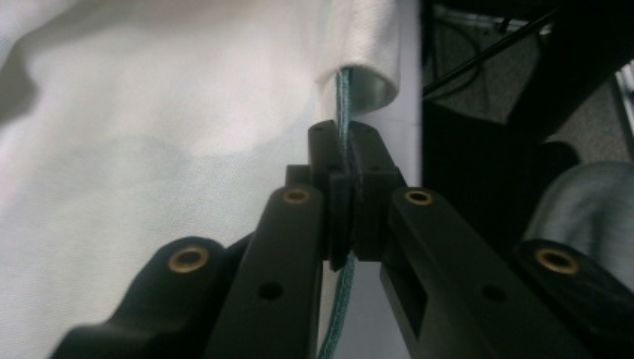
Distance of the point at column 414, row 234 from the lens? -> 6.8 cm from the camera.
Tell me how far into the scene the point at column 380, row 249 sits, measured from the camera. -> Around 9.0 cm.
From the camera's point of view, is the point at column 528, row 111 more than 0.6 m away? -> nope
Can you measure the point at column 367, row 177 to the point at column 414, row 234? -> 2.4 cm
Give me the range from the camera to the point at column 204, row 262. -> Roughly 6.2 cm.
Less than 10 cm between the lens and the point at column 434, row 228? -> yep
